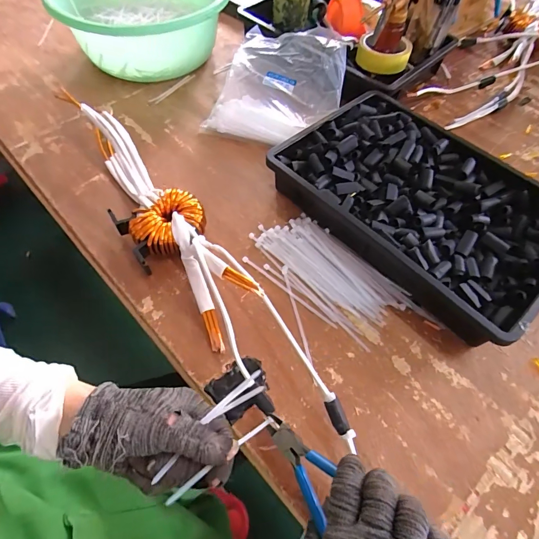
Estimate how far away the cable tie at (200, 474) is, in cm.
29.6
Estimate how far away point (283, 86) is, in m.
0.568
